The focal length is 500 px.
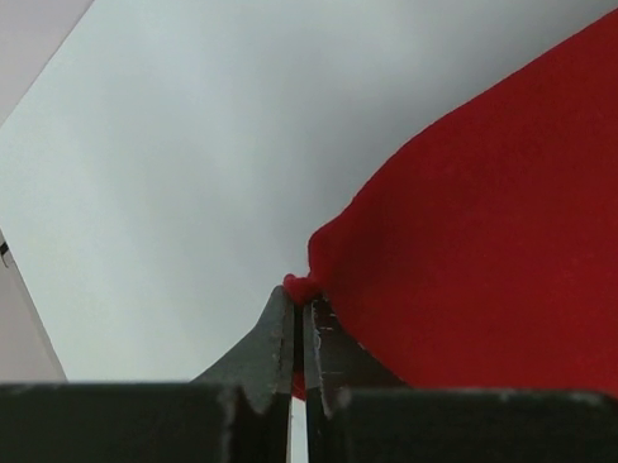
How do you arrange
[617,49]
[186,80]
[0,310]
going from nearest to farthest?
1. [617,49]
2. [186,80]
3. [0,310]

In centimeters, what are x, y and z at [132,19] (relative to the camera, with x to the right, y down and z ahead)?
(-9.7, -11.7, 27.2)

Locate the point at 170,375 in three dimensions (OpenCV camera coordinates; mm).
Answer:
(-85, 88, 301)

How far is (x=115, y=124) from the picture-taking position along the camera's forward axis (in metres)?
0.29

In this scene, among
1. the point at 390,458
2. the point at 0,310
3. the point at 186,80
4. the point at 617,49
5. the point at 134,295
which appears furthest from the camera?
the point at 0,310

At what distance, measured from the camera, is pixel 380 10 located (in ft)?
0.66

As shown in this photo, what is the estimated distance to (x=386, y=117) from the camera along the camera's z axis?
205mm

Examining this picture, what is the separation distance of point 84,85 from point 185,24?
8.9 cm

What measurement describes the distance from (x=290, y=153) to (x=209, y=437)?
0.20 metres

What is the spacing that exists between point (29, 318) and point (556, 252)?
0.42m

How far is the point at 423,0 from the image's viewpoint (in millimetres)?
191

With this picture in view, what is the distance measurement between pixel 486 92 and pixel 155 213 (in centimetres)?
19.4

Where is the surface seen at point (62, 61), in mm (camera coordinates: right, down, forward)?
(-154, -106, 307)

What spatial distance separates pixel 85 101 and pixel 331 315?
0.25 metres

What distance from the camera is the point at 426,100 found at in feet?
0.64

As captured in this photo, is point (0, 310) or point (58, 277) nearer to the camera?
point (58, 277)

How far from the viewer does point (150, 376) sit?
0.31m

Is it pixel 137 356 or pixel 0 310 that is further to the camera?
pixel 0 310

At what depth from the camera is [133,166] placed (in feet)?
0.94

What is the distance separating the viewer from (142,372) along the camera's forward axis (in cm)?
31.4

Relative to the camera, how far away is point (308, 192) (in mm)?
230

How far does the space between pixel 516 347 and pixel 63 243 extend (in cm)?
29.3
